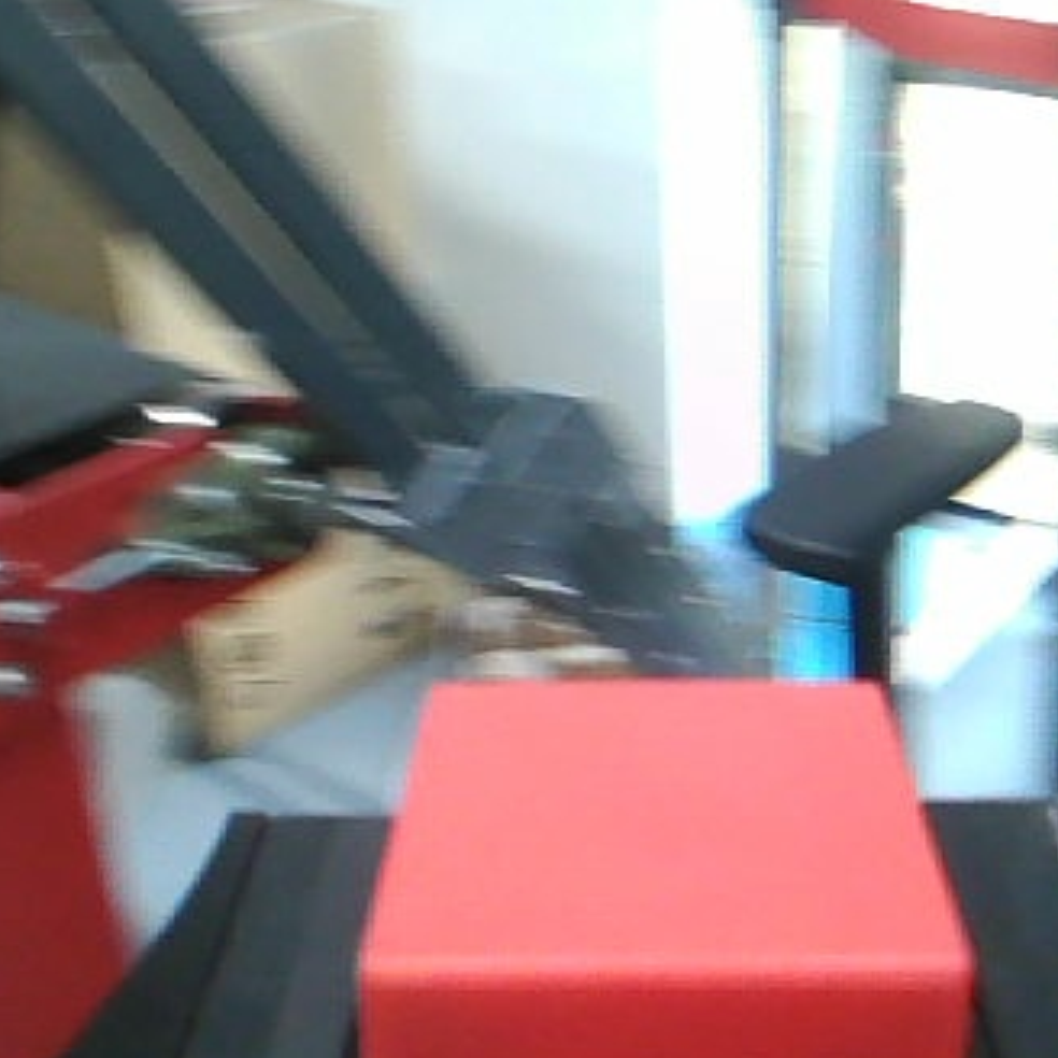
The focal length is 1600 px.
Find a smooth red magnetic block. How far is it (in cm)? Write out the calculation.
Position in the image: (666, 998)
Endpoints: (362, 993), (972, 993)
Size in pixels = 972 − 362 = 610 px
Physical size ≈ 3.3 cm
Depth = focal length × physical size ÷ size in pixels = 1600 × 3.3 ÷ 610 = 8.7 cm
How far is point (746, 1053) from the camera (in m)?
0.09
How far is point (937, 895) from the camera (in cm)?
9.4
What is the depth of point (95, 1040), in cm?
8.5
